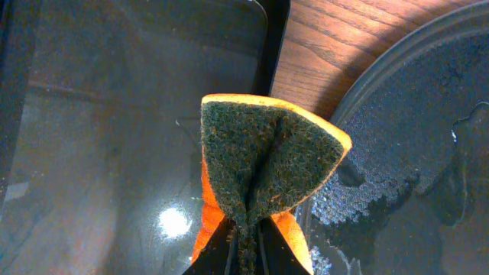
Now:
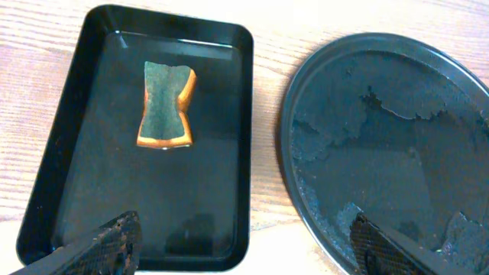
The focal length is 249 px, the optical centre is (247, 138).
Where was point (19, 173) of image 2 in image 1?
out of view
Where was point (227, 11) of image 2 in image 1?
out of view
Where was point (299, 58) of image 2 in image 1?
[375, 35]
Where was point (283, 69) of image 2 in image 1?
[337, 52]
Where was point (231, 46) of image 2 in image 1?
out of view
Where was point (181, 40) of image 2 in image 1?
out of view
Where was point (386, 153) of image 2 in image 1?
[464, 228]
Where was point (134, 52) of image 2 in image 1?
out of view
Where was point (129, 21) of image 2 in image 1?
out of view
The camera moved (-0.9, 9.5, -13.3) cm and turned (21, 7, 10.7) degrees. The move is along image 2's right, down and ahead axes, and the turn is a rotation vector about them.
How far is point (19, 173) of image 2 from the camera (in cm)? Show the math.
Same point in image 1: out of view, so can't triangulate
Depth by eye: about 24.5 cm
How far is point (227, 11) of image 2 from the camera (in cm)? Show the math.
Same point in image 1: out of view, so can't triangulate
Depth by eye: about 35.6 cm
